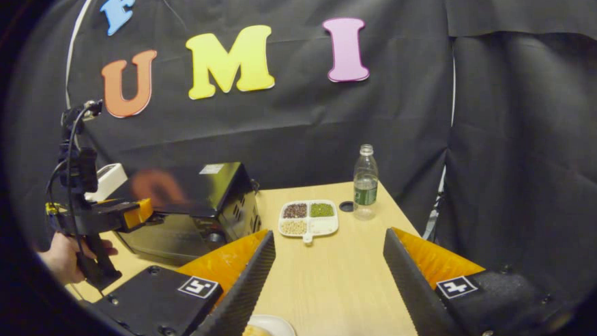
Which is farther from the spot the photo was taken from, the point at (285, 115) or the point at (229, 171)?
The point at (285, 115)
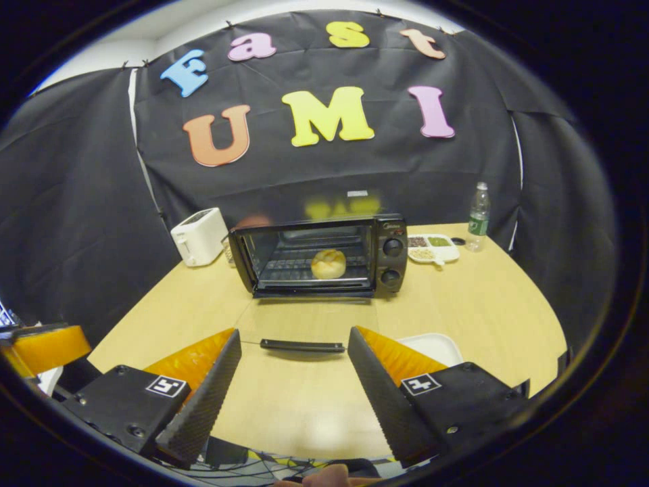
Which is farther from the spot the photo was taken from, the point at (258, 348) or the point at (208, 113)?
The point at (208, 113)
